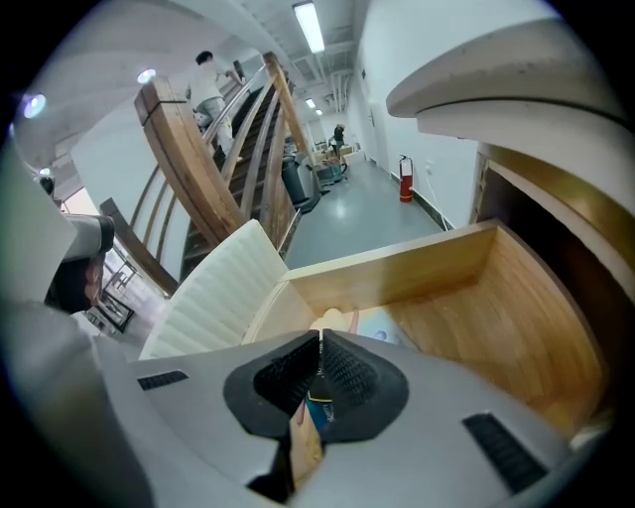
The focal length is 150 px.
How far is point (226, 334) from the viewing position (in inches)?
4.40

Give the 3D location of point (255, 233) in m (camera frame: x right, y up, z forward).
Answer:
(-0.067, 0.022, 0.144)

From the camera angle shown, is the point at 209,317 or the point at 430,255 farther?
the point at 430,255

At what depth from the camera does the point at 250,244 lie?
141mm

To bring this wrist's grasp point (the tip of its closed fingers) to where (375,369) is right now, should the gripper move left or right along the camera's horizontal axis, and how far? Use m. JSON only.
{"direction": "right", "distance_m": 0.029}

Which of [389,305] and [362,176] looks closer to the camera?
[389,305]

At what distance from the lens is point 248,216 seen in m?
0.83

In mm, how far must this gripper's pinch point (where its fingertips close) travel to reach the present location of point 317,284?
74

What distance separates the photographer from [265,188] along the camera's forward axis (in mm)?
1201

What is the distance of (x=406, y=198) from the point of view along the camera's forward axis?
1.44 m

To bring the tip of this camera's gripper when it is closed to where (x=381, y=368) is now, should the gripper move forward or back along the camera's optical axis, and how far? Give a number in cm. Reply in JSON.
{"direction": "back", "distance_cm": 5.5}

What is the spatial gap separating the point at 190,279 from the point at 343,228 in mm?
1448

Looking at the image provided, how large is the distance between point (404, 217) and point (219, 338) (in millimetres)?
1557

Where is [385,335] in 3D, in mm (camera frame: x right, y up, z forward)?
(85, -108, 180)

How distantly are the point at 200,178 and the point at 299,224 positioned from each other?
134.9cm

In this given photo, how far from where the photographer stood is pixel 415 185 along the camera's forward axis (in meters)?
1.34

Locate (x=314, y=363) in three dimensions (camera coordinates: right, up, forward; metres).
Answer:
(-0.005, -0.074, 0.090)

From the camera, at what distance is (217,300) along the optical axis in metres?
0.11

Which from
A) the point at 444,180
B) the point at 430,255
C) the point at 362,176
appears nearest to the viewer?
the point at 430,255

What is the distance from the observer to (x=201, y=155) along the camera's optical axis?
451 millimetres

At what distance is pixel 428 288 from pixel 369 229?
4.026 feet

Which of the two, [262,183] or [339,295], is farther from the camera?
[262,183]

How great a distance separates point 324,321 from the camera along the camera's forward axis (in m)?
0.20

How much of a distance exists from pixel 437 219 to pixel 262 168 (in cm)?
167.0

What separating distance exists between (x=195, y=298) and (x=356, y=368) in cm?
12.1

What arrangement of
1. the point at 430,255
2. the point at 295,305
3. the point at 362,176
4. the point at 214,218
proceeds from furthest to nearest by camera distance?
the point at 362,176, the point at 214,218, the point at 295,305, the point at 430,255

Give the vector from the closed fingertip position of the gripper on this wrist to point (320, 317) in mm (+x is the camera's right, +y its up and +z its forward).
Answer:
(5, -44, 121)
